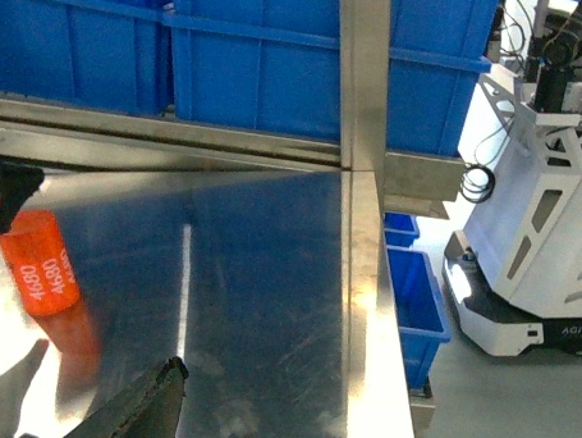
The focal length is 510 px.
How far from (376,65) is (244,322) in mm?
403

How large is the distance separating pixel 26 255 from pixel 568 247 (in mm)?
1314

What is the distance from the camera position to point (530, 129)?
1.311m

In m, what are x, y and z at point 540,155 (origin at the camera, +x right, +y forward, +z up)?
(0.651, 1.296, 0.166)

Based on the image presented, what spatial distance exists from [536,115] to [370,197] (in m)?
0.648

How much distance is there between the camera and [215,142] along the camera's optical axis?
805mm

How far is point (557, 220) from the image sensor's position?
4.440ft

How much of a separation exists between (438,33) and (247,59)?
279 mm

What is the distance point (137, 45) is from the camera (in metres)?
0.841

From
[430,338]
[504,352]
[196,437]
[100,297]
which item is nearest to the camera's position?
[196,437]

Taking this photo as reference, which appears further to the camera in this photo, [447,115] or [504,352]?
[504,352]

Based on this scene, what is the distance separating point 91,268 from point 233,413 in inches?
10.36

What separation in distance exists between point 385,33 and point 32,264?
0.484 m

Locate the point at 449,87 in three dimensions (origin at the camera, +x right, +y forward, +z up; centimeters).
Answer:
(23.9, 76.8, 19.7)

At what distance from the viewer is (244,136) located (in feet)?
2.622

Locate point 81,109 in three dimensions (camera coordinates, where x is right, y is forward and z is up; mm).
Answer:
(-310, 812, 161)

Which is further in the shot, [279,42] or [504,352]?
[504,352]

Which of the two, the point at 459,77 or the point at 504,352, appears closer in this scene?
the point at 459,77

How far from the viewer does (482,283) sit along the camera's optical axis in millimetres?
1597

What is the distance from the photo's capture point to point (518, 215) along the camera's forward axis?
1.384 metres

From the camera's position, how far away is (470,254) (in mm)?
1735

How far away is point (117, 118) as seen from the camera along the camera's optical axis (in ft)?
2.651

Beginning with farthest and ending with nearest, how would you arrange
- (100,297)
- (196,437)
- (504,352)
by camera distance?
(504,352), (100,297), (196,437)
